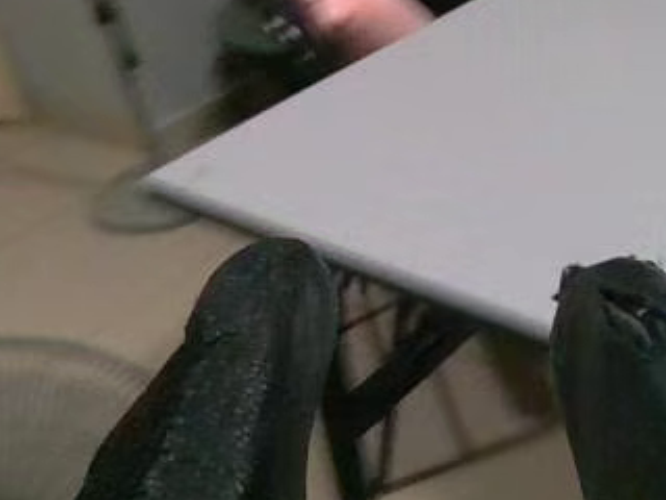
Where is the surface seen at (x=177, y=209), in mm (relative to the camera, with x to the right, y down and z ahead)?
(-91, -24, 510)

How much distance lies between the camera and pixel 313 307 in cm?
8.5

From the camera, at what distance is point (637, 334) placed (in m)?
0.074

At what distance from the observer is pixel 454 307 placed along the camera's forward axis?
1.192 feet

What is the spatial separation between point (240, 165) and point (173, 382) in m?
0.465

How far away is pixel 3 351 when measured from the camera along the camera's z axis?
0.731m

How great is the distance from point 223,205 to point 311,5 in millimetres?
526

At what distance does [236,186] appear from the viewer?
0.502 metres

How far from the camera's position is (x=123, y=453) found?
0.211ft

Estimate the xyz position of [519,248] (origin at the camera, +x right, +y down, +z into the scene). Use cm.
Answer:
(8.5, 0.0, 38.5)

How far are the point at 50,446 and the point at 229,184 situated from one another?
1.206 feet

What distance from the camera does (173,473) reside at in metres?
0.061

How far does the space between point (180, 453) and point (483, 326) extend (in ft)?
0.987

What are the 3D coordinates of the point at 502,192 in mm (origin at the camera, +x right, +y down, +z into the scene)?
(87, -29, 432)

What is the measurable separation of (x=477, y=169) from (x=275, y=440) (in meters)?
0.406

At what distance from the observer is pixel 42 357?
0.737 meters

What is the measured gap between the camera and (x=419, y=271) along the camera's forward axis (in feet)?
1.263

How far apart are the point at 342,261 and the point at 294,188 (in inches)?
3.50

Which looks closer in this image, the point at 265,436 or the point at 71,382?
the point at 265,436
